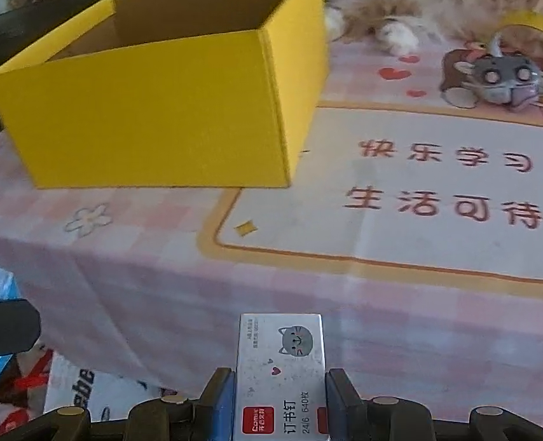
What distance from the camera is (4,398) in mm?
981

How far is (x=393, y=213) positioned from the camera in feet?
0.995

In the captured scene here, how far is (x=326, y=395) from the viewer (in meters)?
0.128

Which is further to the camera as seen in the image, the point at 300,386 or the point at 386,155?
the point at 386,155

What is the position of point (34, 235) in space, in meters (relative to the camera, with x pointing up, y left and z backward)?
(-0.009, 0.189, -0.346)

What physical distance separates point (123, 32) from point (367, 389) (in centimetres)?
45.1

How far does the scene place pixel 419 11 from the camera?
1.734ft

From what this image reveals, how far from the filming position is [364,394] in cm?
30.5

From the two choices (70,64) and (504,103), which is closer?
(70,64)

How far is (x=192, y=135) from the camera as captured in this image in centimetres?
32.2

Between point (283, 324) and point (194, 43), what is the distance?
0.630 feet

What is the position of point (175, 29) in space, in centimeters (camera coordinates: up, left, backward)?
(21.1, 10.4, -48.7)

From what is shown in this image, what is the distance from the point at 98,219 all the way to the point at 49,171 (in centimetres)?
8.1

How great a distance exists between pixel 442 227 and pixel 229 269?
0.137m

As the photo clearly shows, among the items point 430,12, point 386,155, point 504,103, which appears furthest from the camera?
point 430,12

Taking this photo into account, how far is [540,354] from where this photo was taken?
22.5cm

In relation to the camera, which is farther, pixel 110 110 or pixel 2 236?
pixel 2 236

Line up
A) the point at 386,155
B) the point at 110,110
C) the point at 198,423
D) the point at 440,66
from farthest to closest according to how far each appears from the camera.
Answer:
1. the point at 440,66
2. the point at 386,155
3. the point at 110,110
4. the point at 198,423

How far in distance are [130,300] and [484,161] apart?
0.285 metres

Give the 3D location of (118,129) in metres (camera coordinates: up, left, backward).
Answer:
(0.068, 0.111, -0.332)

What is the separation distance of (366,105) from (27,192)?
1.050 ft

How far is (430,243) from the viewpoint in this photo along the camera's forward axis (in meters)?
0.280

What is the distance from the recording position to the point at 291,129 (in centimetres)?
33.1
